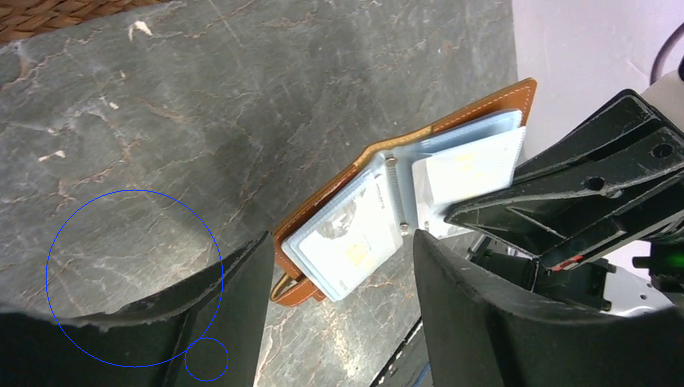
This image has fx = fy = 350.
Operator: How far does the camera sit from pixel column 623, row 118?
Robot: It's 0.192 m away.
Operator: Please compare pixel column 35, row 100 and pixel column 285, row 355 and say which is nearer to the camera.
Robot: Pixel column 35, row 100 is the nearer one.
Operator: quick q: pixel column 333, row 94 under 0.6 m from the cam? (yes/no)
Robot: Yes
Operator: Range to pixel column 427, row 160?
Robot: Its depth is about 0.168 m.
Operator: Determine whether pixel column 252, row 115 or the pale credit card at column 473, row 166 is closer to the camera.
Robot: It's the pale credit card at column 473, row 166.
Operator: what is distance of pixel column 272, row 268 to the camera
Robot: It's roughly 0.141 m from the lens.
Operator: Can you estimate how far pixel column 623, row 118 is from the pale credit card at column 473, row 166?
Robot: Straight line: 0.094 m.
